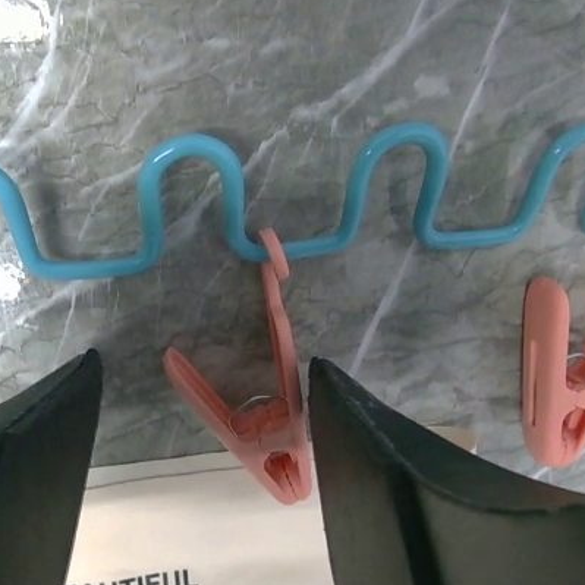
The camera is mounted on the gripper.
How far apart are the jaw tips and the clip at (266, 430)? 0.024 m
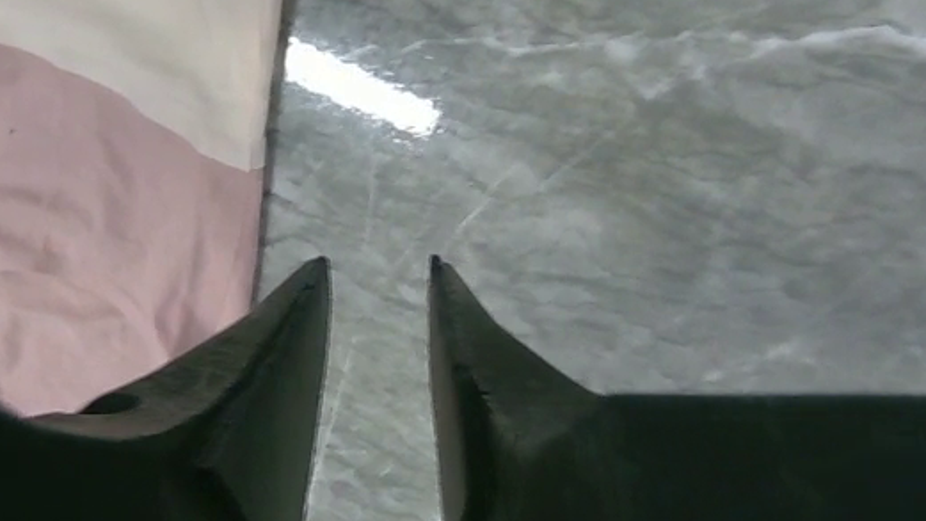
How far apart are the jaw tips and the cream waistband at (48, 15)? 0.178 m
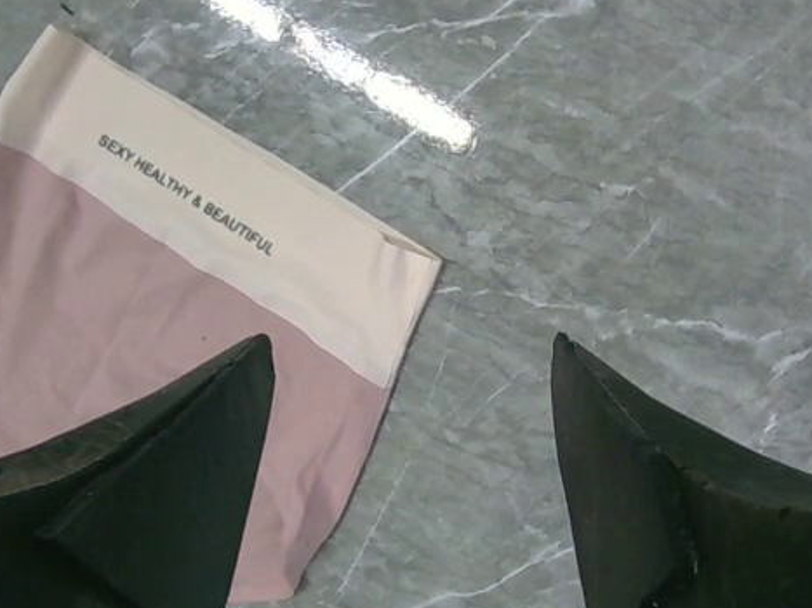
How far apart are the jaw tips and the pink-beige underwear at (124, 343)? 0.319 m
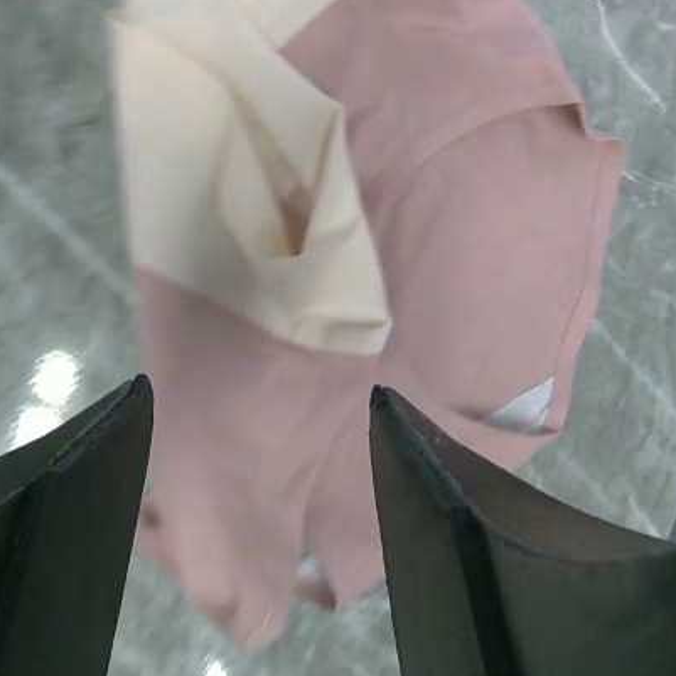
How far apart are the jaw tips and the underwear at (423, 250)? 0.144 m
